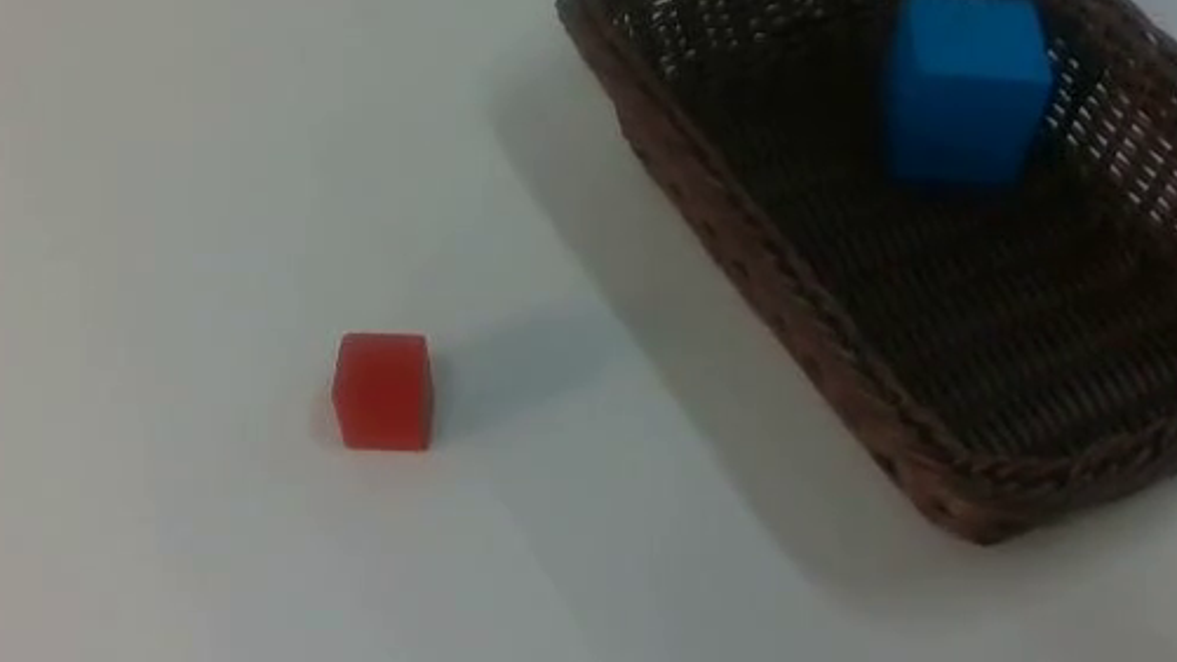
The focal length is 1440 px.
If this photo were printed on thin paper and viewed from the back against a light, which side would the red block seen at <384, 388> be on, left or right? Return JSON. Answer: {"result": "right"}
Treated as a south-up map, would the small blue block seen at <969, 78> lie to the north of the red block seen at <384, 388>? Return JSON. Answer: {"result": "no"}
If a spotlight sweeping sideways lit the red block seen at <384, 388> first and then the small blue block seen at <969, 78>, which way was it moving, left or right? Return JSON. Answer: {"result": "right"}
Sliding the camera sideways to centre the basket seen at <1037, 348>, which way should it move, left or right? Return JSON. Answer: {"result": "right"}
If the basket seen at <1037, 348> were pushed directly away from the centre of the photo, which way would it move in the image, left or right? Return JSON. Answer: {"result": "right"}
